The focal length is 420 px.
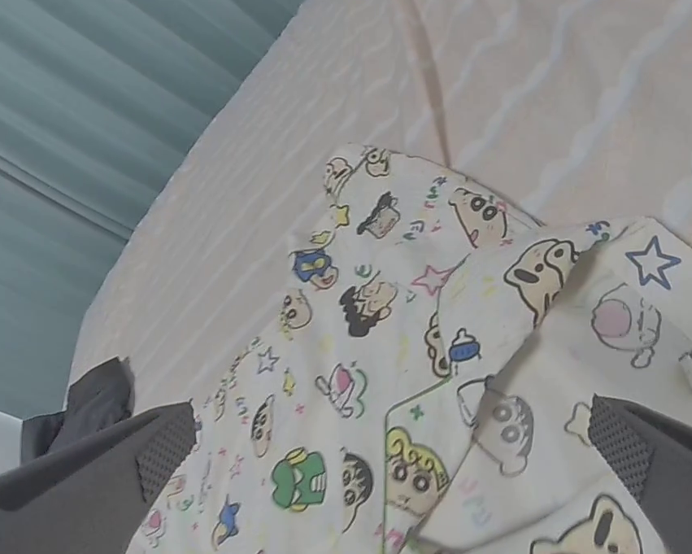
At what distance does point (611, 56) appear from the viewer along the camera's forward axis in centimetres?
22.0

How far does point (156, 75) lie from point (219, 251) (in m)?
1.10

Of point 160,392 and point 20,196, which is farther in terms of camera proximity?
point 20,196

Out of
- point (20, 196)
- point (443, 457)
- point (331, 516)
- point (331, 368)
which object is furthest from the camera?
point (20, 196)

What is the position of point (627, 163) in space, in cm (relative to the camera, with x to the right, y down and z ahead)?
(16.0, -6.0, 20.2)

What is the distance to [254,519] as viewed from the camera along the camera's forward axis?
328mm

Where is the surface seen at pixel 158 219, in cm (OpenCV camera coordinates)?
(-53.7, -15.1, 115.0)

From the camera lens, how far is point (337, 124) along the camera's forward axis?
1.652 feet

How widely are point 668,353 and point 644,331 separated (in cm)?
1.7

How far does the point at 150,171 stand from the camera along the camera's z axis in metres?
1.57

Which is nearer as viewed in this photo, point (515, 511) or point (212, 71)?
point (515, 511)

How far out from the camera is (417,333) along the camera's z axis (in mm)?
264

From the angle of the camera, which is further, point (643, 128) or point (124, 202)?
point (124, 202)

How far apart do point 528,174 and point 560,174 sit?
0.077 ft

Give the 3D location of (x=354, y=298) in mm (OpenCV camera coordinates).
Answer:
(7, 17, 332)

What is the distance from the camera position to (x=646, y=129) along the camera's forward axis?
0.19m

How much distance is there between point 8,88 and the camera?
3.974 ft

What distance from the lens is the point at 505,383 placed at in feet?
0.72

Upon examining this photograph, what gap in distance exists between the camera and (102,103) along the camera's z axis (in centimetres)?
135.9

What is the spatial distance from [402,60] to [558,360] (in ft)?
1.16

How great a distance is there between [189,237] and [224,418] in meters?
0.51

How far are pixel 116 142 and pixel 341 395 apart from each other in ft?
5.14

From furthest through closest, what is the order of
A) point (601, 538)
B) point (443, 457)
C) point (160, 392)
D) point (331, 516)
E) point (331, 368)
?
point (160, 392) → point (331, 368) → point (331, 516) → point (443, 457) → point (601, 538)
